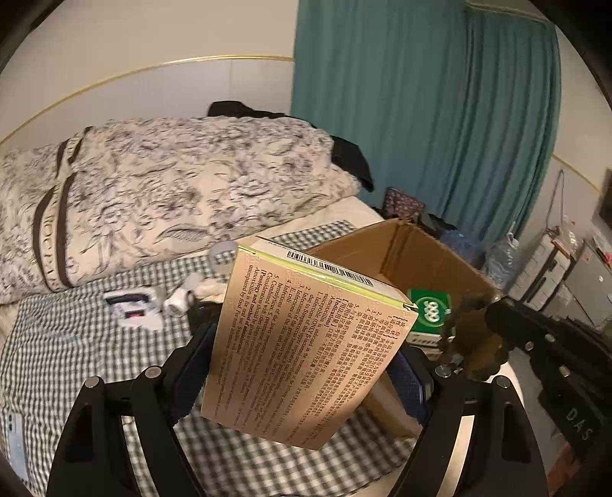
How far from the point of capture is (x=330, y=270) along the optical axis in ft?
0.29

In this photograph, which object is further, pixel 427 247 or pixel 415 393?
pixel 427 247

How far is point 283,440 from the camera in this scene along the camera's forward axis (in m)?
0.10

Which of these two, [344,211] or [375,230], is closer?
[375,230]

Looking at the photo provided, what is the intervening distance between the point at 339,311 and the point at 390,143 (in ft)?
5.93

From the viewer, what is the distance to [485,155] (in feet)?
4.47

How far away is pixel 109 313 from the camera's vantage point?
37.3cm

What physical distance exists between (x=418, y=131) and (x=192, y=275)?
188.7 cm

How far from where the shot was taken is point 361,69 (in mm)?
1051

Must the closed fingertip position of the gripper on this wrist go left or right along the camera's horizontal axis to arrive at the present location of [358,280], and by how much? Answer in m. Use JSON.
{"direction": "right", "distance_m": 0.024}

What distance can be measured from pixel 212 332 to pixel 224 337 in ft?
0.05

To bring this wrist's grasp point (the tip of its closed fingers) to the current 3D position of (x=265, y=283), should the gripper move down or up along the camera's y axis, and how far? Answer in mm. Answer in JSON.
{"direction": "up", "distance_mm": 28}

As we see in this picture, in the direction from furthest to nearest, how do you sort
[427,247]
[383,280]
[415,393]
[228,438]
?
[383,280]
[427,247]
[228,438]
[415,393]

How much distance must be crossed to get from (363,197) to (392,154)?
42.5cm

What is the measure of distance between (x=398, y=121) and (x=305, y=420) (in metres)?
1.85

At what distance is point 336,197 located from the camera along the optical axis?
731mm

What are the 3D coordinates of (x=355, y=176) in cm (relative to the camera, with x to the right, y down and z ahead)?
(21.4, -31.3, 80.2)

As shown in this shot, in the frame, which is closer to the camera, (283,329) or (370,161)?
(283,329)

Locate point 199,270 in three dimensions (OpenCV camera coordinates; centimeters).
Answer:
(-21.7, 1.8, 49.4)

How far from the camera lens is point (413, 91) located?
1.23 m

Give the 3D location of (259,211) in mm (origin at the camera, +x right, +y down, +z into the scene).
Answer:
(-95, -130, 584)

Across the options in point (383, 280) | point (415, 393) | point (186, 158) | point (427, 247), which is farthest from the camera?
point (186, 158)

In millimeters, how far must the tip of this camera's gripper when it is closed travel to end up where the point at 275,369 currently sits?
44

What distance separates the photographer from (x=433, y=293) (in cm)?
34.3

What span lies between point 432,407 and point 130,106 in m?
1.38

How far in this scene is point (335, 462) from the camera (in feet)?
0.74

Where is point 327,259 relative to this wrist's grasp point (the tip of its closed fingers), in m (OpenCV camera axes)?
(0.044, -0.040, 0.214)
